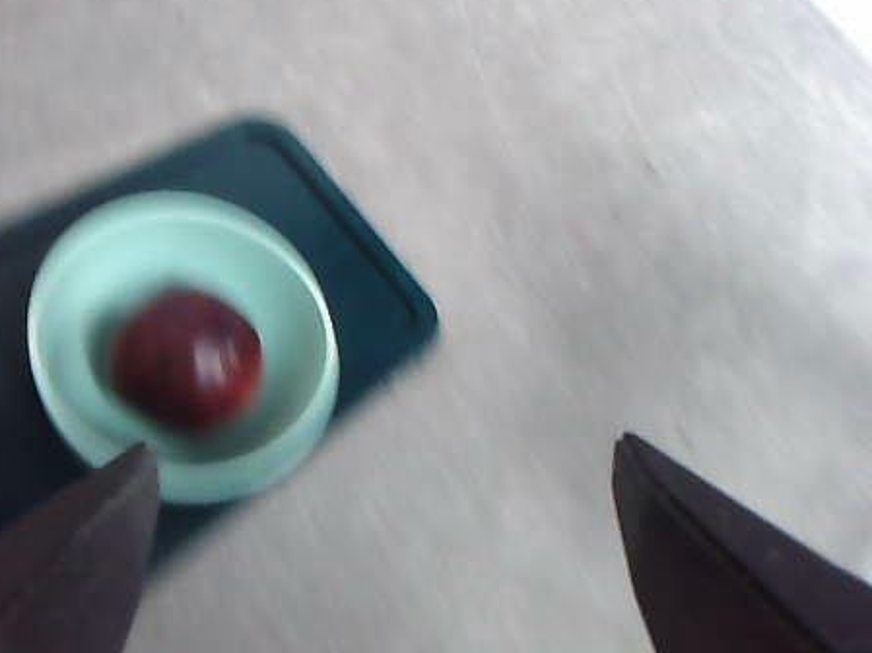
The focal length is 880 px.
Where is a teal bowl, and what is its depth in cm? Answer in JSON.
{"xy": [148, 241], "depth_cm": 38.8}
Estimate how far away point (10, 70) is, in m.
0.451
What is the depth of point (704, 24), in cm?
75.3
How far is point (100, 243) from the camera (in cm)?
36.8
